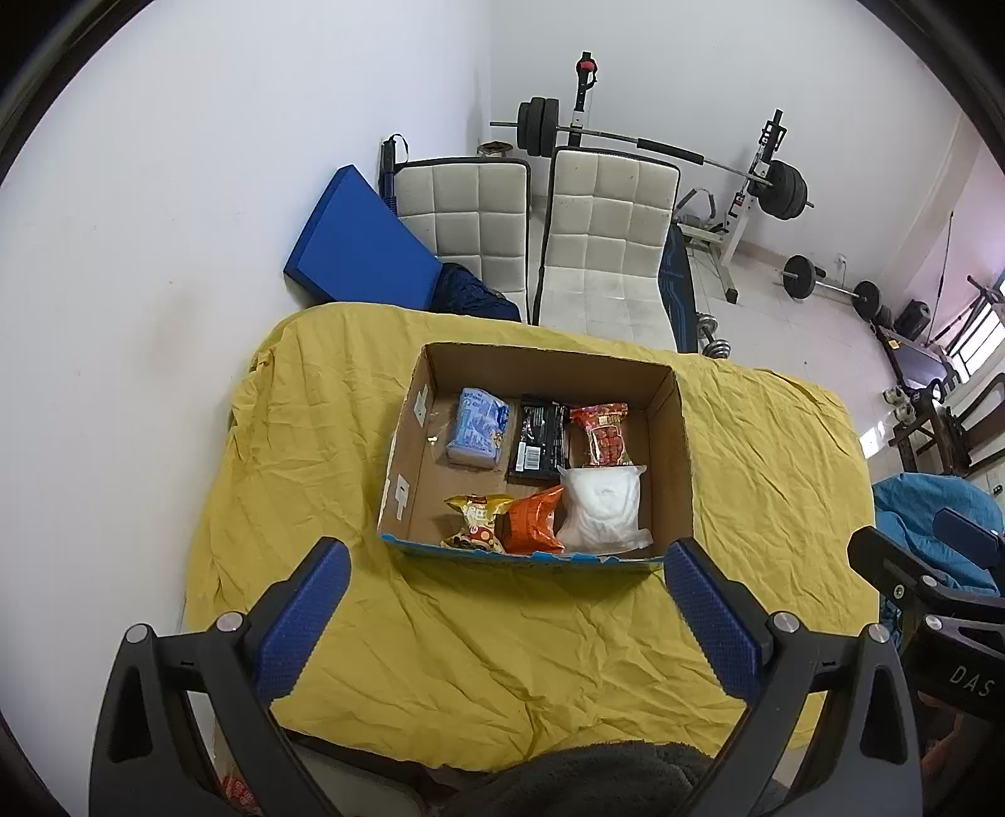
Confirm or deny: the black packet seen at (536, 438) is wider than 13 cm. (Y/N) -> N
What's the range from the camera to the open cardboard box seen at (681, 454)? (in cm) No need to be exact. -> About 42 cm from the camera.
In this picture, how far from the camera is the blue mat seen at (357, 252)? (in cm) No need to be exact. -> 71 cm or so.
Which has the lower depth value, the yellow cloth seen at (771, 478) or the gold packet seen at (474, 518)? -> The gold packet is closer.
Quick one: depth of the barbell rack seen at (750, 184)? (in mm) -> Looks like 1394 mm.
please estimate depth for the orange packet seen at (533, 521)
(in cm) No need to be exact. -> Its depth is about 42 cm.
